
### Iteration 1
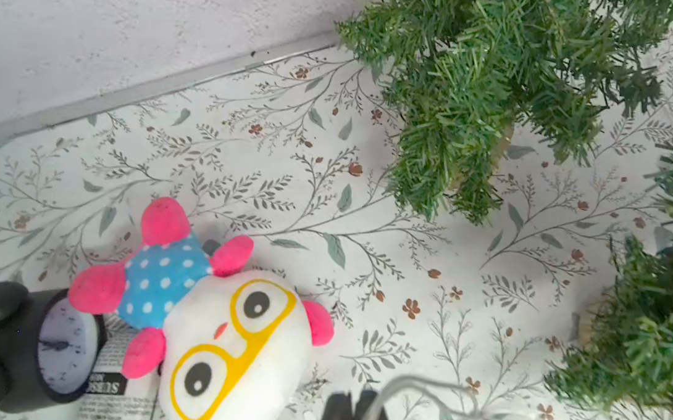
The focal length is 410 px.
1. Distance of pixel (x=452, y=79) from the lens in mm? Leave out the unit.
258
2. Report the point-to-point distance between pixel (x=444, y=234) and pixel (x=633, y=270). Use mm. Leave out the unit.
208

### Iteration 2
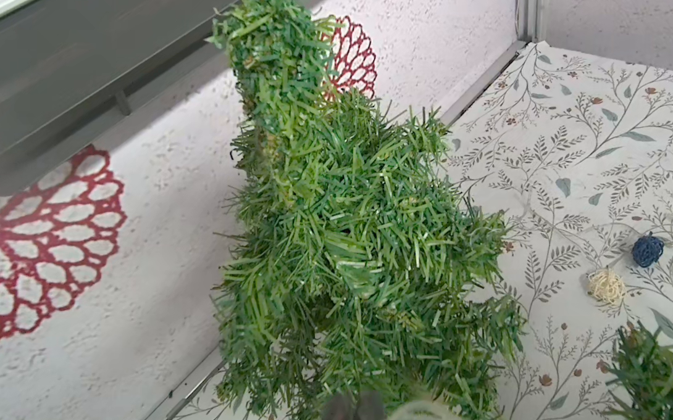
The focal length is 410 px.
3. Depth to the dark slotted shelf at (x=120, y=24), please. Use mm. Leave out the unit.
277
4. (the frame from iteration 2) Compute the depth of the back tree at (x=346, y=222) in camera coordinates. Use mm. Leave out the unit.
225
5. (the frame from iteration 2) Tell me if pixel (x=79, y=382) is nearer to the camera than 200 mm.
no
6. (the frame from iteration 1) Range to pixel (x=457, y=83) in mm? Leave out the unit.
256
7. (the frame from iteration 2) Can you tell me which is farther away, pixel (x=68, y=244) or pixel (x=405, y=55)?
pixel (x=405, y=55)
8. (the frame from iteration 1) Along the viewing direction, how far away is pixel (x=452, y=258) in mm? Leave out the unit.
401
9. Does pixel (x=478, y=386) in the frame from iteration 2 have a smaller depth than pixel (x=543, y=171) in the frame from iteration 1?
yes
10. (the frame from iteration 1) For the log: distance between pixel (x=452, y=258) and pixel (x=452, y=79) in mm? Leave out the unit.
193
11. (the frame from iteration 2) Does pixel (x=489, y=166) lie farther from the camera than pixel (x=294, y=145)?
yes
